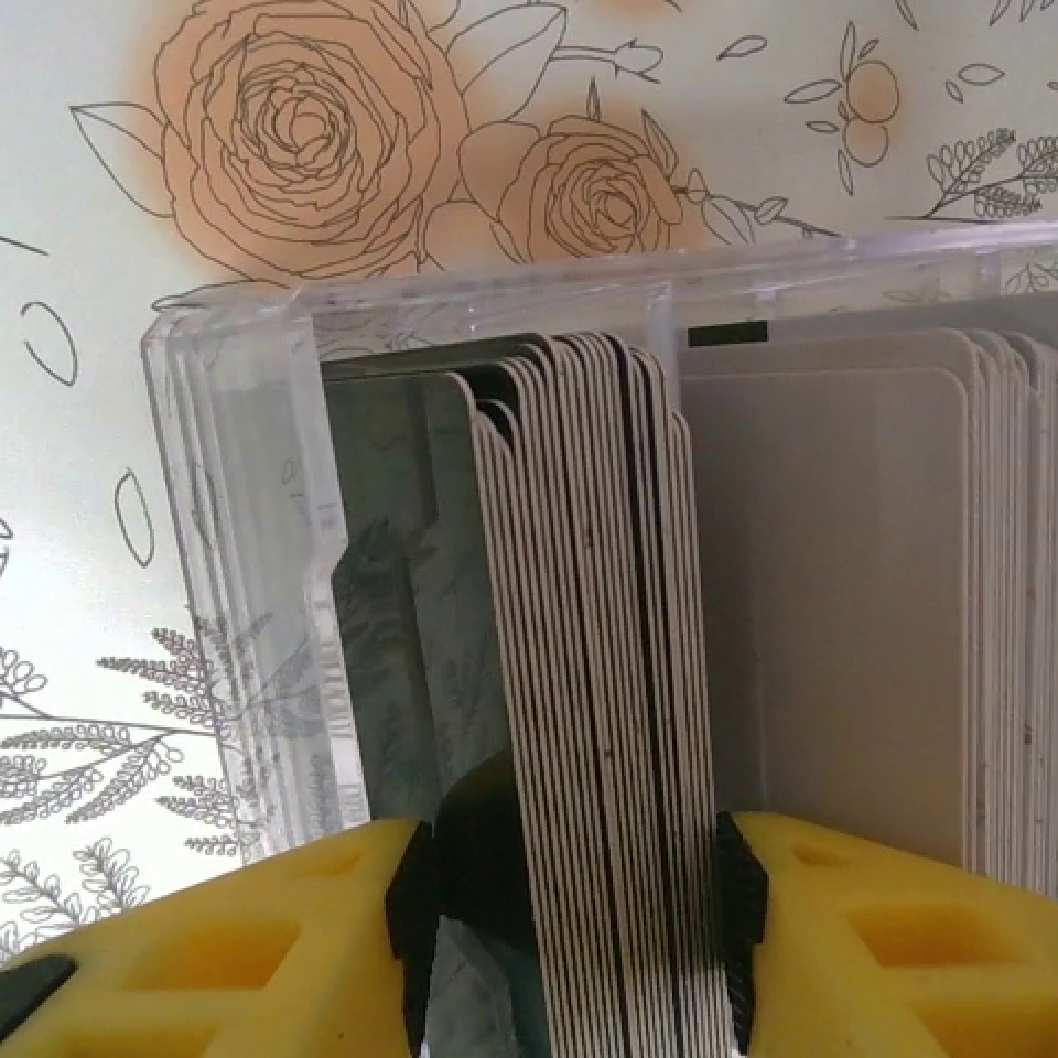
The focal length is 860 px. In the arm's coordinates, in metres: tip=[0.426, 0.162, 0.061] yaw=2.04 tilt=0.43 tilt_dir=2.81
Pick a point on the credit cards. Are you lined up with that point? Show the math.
Credit cards: pixel (589, 704)
Where the gripper would land: (575, 856)
Gap right in the picture ~ -0.003 m
Gap up in the picture ~ 0.021 m
Picture right, in the arm's axes = (cos(yaw), sin(yaw)) = (cos(2.04), sin(2.04)) = (-0.452, 0.892)
Picture up, in the arm's axes = (-sin(yaw), cos(yaw)) = (-0.892, -0.452)
Move = gap right * picture right + gap up * picture up = -0.003 * (-0.452, 0.892) + 0.021 * (-0.892, -0.452) = (-0.017, -0.012) m
Goal = tip + move = (0.426, 0.162) + (-0.017, -0.012) = (0.409, 0.150) m
Distance to move = sqrt((-0.017)**2 + (-0.012)**2) = 0.021 m
Lined up (within 0.02 m)? 0.021 >= 0.02, so no
